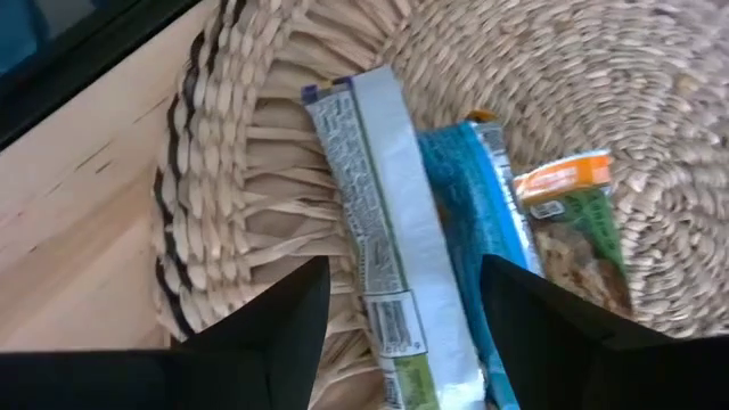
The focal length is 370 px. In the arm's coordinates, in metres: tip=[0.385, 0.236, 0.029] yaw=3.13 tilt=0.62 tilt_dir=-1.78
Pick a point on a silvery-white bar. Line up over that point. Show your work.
Silvery-white bar: at (382, 238)
Going straight down, the gripper lands at: (403, 268)
Error right in the picture: about -0.006 m
Error up in the picture: about 0.010 m
Picture right, in the arm's axes = (cos(yaw), sin(yaw)) = (cos(3.13), sin(3.13)) = (-1.000, 0.012)
Picture up, in the arm's axes = (-sin(yaw), cos(yaw)) = (-0.012, -1.000)
Move = error right * picture right + error up * picture up = -0.006 * (-1.000, 0.012) + 0.010 * (-0.012, -1.000) = (0.006, -0.010) m
Target = tip + move = (0.385, 0.236) + (0.006, -0.010) = (0.391, 0.226) m
Length of the move = sqrt(0.006^2 + (-0.010)^2) = 0.012 m
Lined up before the move (within 0.02 m)? 0.012 < 0.02, so yes
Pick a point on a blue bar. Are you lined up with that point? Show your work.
Blue bar: at (473, 216)
Going straight down, the gripper lands at: (403, 268)
Error right in the picture: about 0.026 m
Error up in the picture: about 0.018 m
Picture right, in the arm's axes = (cos(yaw), sin(yaw)) = (cos(3.13), sin(3.13)) = (-1.000, 0.012)
Picture up, in the arm's axes = (-sin(yaw), cos(yaw)) = (-0.012, -1.000)
Move = error right * picture right + error up * picture up = 0.026 * (-1.000, 0.012) + 0.018 * (-0.012, -1.000) = (-0.026, -0.018) m
Target = tip + move = (0.385, 0.236) + (-0.026, -0.018) = (0.359, 0.218) m
Length of the move = sqrt((-0.026)^2 + (-0.018)^2) = 0.032 m
Lined up (within 0.02 m)? 0.032 >= 0.02, so no
